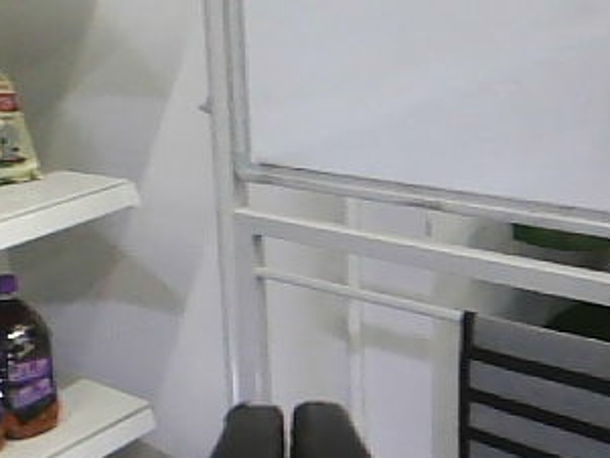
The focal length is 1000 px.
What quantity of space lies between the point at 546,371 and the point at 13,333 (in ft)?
2.208

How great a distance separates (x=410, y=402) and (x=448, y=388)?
5.3 centimetres

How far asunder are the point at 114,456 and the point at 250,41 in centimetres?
103.1

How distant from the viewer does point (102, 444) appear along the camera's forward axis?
125.6 cm

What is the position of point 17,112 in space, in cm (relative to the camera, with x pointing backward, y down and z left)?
(-128.5, -15.0, 37.1)

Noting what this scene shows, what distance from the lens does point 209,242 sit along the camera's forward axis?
4.800 ft

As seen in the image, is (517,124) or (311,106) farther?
(311,106)

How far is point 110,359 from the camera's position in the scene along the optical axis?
1671mm

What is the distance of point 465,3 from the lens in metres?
0.764

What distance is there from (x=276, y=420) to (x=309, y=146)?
2.571 ft

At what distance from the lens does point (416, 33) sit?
795mm

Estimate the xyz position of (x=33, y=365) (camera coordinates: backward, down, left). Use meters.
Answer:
(-1.215, 0.167, 0.331)

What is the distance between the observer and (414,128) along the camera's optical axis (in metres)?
0.818

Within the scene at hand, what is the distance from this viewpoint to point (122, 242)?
1.573 metres

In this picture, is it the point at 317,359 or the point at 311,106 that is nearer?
the point at 311,106

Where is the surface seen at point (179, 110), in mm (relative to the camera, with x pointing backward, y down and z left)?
(-1429, -169, 180)

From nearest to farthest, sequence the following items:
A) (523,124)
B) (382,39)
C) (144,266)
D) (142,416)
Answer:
1. (523,124)
2. (382,39)
3. (142,416)
4. (144,266)

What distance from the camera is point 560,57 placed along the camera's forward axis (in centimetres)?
73.1

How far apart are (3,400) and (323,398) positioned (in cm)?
42.9

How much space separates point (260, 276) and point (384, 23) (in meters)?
0.290

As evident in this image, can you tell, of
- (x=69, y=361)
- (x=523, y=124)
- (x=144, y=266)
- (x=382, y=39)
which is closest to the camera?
(x=523, y=124)

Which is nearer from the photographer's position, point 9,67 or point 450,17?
point 450,17

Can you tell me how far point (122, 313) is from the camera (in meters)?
1.619
